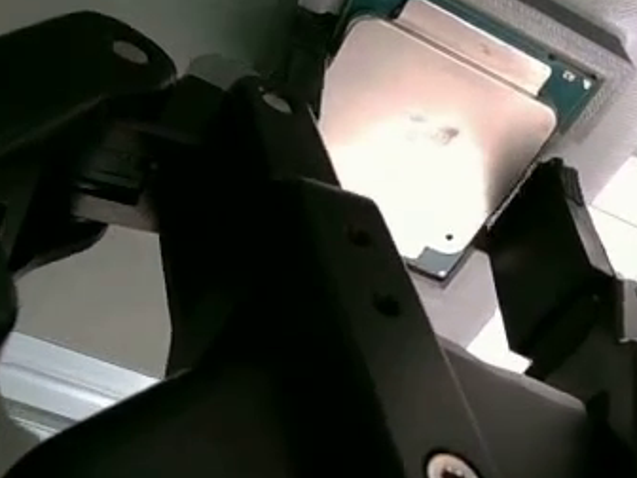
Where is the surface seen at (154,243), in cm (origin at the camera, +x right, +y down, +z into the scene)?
(-3.8, 0.1, 17.9)

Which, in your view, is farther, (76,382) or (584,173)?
(76,382)

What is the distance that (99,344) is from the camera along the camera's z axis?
0.663ft

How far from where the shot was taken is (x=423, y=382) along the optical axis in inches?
2.97

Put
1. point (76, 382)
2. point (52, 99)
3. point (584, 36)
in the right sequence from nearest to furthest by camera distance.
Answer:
1. point (52, 99)
2. point (584, 36)
3. point (76, 382)

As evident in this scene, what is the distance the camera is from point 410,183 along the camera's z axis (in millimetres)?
145

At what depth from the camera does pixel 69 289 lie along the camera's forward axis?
190 millimetres

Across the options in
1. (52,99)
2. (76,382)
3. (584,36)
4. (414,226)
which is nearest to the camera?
(52,99)

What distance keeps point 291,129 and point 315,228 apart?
0.085 ft

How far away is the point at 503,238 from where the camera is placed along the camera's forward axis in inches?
6.02

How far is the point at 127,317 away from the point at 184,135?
0.319ft

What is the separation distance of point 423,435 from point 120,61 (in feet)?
0.224

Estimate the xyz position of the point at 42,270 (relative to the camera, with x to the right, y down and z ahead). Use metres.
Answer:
(-0.066, 0.008, 0.186)

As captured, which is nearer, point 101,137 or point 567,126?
point 101,137

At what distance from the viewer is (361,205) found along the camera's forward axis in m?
0.098

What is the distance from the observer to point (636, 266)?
0.179 m

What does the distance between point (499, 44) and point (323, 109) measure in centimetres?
3.3

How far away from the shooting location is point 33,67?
0.097m

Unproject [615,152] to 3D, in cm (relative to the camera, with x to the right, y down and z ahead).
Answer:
(6.1, -1.8, 15.2)

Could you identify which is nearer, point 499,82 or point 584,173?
point 499,82

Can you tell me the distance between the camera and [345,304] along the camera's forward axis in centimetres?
8.0

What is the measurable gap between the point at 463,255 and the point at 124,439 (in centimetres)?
10.5

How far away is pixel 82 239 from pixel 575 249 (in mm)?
84
